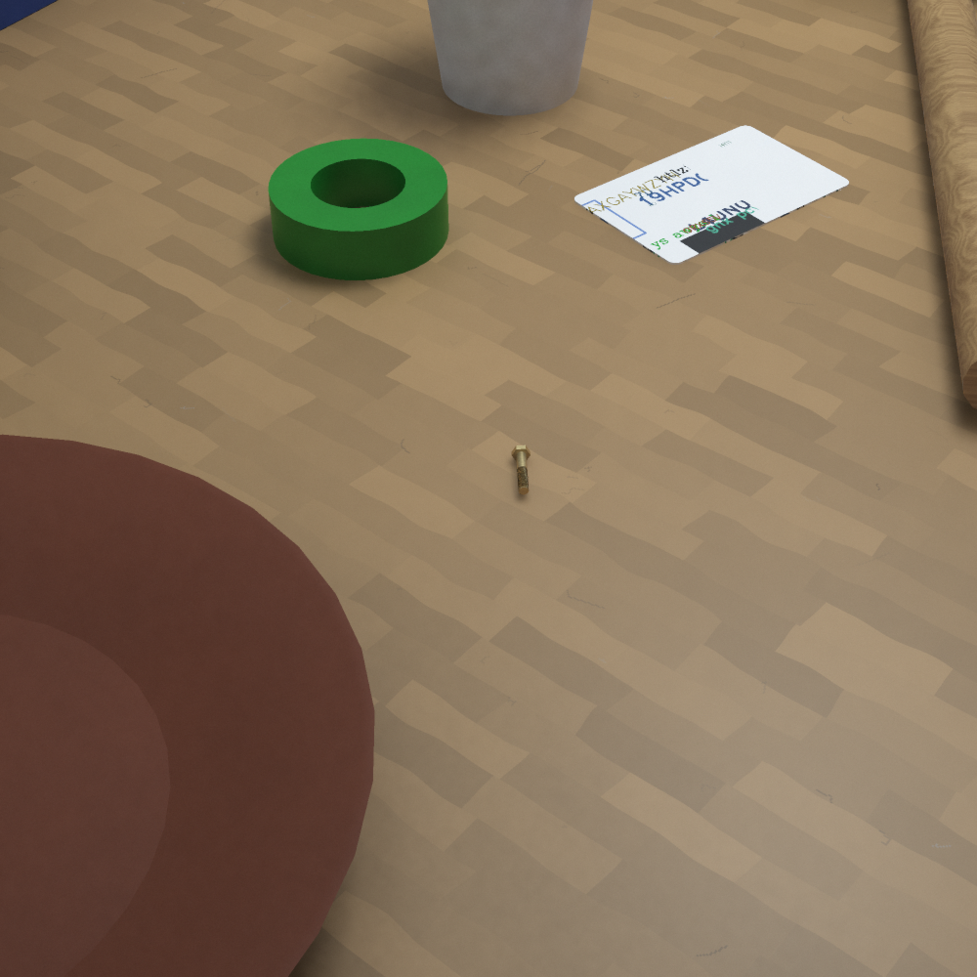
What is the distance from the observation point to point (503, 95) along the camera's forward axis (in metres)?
0.614

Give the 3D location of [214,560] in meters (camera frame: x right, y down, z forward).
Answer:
(-0.069, 0.018, 0.413)

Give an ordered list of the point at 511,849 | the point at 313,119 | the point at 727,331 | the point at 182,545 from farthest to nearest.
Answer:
the point at 313,119, the point at 727,331, the point at 182,545, the point at 511,849

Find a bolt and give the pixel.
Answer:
[522,467]

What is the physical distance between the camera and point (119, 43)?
0.669 metres

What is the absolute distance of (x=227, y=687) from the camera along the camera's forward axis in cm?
39.0

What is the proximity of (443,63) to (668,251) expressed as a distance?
13.6 centimetres

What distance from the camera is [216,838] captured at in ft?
1.175

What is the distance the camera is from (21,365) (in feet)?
1.652

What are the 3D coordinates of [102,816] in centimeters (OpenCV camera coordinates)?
(-8.8, 7.4, 36.9)

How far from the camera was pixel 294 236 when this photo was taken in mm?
535

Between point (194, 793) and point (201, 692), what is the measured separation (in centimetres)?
2.9

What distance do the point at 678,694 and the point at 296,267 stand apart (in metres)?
0.219

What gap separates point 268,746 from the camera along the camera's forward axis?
372mm

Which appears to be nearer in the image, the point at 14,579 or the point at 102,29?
the point at 14,579

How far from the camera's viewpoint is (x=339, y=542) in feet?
1.452

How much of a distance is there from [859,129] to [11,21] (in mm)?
351

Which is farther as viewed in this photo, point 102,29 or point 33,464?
point 102,29
